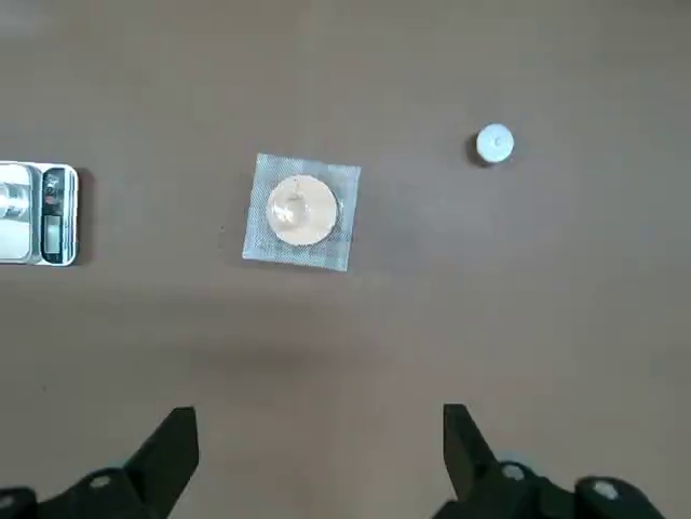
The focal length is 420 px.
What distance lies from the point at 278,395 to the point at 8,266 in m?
0.458

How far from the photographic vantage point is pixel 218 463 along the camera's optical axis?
0.645 meters

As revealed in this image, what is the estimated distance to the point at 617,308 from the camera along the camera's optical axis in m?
0.625

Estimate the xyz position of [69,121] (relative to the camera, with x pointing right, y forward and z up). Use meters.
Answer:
(-0.419, 0.626, 0.211)

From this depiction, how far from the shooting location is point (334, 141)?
2.040ft

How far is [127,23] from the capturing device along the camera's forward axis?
61.9 centimetres

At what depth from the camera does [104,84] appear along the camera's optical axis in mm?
623

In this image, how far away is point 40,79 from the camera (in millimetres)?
623

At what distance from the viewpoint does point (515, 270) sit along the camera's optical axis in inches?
24.62

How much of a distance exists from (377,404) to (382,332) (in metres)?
0.112

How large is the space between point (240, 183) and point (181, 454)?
0.538 m

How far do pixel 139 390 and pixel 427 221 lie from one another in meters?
0.511

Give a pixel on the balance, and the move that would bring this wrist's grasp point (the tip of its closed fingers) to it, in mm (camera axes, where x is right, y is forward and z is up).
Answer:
(40,212), offset (-443, 455, 127)

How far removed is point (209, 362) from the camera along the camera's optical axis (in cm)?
63.9

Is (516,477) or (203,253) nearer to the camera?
(516,477)

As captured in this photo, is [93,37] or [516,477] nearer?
[516,477]

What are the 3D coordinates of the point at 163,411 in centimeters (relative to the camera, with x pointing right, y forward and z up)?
(-28.4, 64.3, -23.2)

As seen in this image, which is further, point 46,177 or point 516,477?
point 46,177
